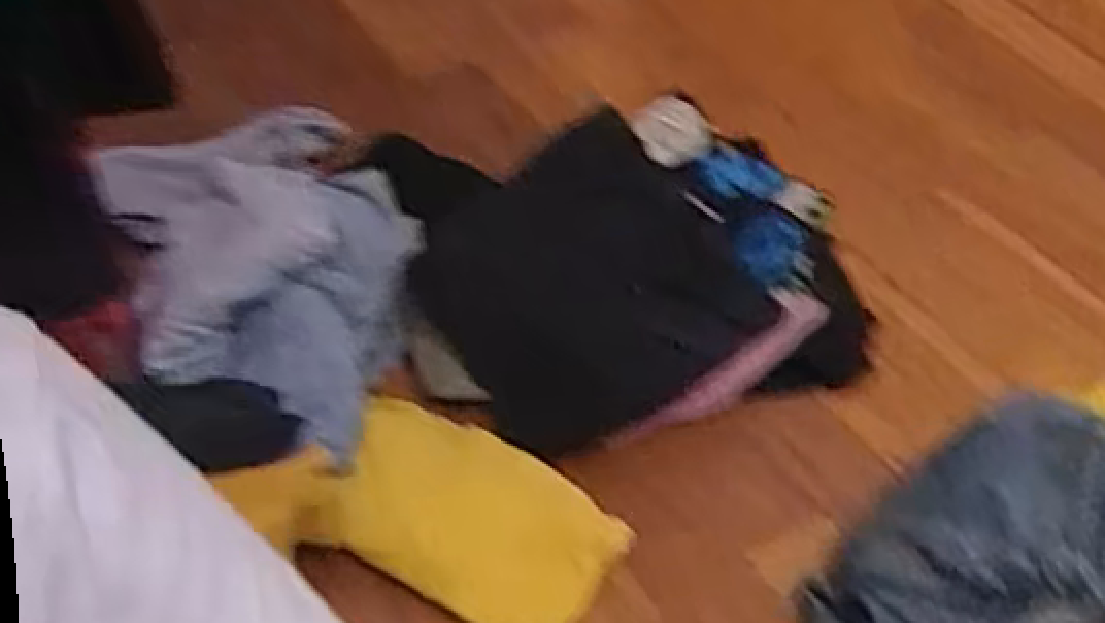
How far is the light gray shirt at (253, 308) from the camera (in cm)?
108.4
